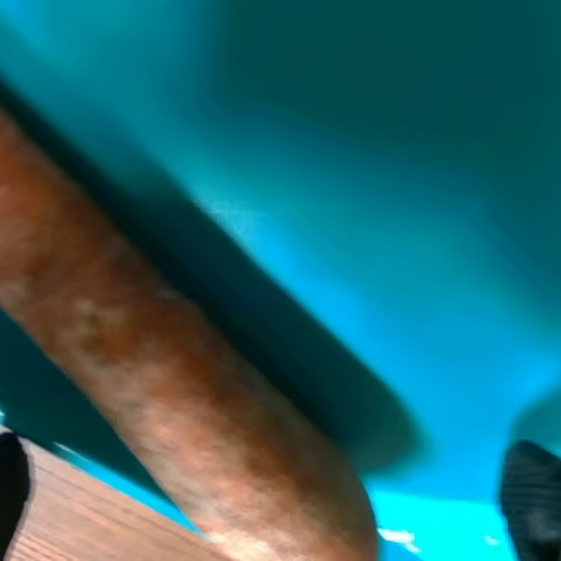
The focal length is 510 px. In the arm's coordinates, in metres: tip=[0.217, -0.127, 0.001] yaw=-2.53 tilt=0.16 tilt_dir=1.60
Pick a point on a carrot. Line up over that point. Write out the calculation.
Carrot: at (256, 476)
Going straight down, the gripper lands at: (261, 460)
Error right in the image: about 0.001 m
Error up in the image: about 0.013 m, after correcting for the viewing angle (in raw pixels, the point is below the landing spot)
Image right, in the arm's axes = (cos(yaw), sin(yaw)) = (cos(-2.53), sin(-2.53)) = (-0.819, -0.574)
Image up, in the arm's axes = (-sin(yaw), cos(yaw)) = (0.574, -0.819)
Move = error right * image right + error up * image up = 0.001 * (-0.819, -0.574) + 0.013 * (0.574, -0.819) = (0.007, -0.011) m
Target = tip + move = (0.217, -0.127) + (0.007, -0.011) = (0.224, -0.138) m
Distance to move = sqrt(0.007^2 + (-0.011)^2) = 0.013 m
Lined up to begin with (within 0.02 m)? 0.013 < 0.02, so yes
